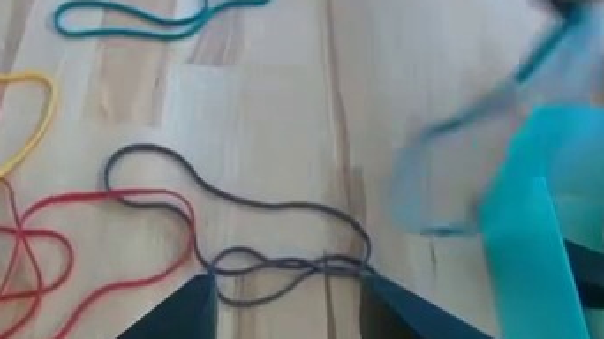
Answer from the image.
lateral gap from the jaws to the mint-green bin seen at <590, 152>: right: 15.8 centimeters
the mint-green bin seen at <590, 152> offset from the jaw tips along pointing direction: 17.8 centimeters
